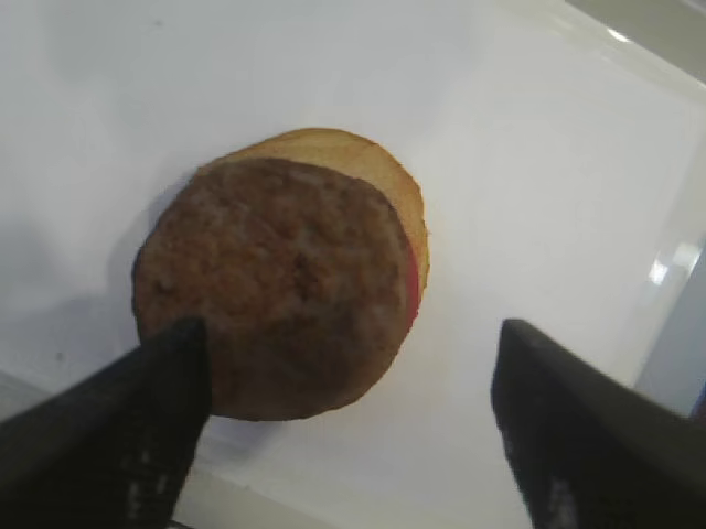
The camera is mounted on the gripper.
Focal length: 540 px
Query: Would the gripper have to move left or right to meet the meat patty at pixel (x=276, y=287)?
Result: left
Query: what's the forward distance to the meat patty at pixel (x=276, y=287) from the fingertips along the gripper's axis
Result: 5.0 centimetres
